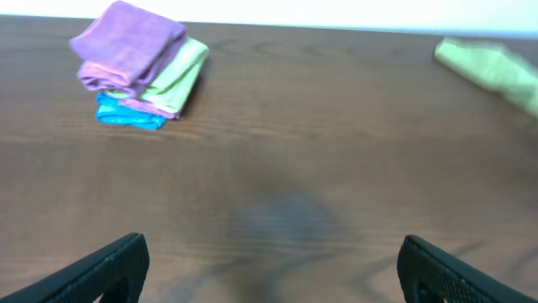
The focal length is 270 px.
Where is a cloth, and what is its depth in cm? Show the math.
Position in the image: (113, 114)
Opposite edges: (98, 105), (156, 129)
Size in pixels = sqrt((156 - 98)^2 + (129 - 105)^2) = 63 px
Actual size ≈ 9.4 cm
Depth = focal length * actual size / size in pixels = 270 * 9.4 / 63 = 40.3 cm
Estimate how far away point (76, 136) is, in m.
0.396
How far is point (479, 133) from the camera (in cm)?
47.3
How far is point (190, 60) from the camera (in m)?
0.423
